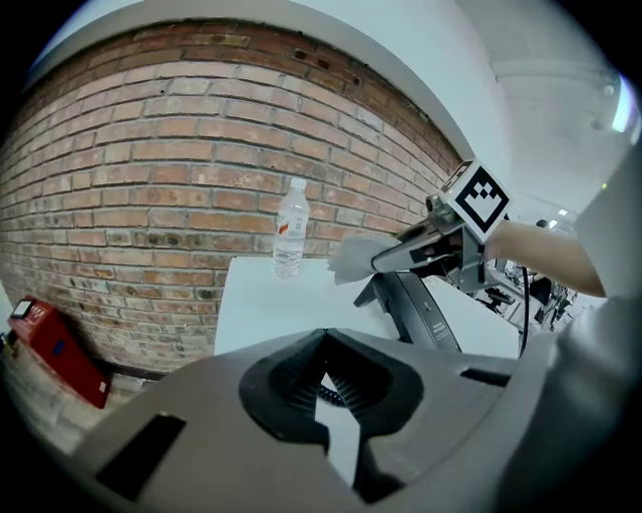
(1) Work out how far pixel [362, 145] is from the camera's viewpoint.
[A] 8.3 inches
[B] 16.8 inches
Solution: [B] 16.8 inches
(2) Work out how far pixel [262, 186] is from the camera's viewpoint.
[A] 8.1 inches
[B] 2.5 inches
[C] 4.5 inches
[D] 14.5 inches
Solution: [D] 14.5 inches
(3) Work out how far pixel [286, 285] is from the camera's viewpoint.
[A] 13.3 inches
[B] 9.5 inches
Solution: [A] 13.3 inches
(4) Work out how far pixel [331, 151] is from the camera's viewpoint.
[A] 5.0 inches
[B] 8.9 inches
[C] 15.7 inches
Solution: [C] 15.7 inches
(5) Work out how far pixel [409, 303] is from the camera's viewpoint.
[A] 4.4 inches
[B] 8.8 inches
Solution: [B] 8.8 inches
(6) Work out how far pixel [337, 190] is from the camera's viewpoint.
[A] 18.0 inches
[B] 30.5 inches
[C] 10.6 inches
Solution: [A] 18.0 inches
